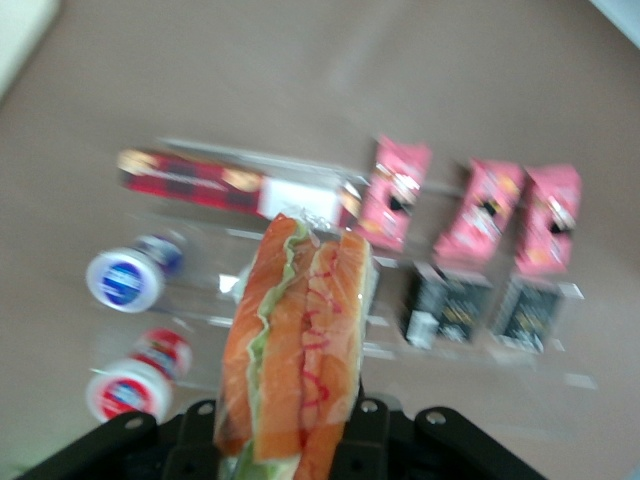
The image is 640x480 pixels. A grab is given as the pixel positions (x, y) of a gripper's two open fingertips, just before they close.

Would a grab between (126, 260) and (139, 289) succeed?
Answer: No

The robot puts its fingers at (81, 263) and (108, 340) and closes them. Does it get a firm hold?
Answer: No

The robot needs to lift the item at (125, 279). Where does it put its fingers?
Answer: [[111, 239], [164, 307]]

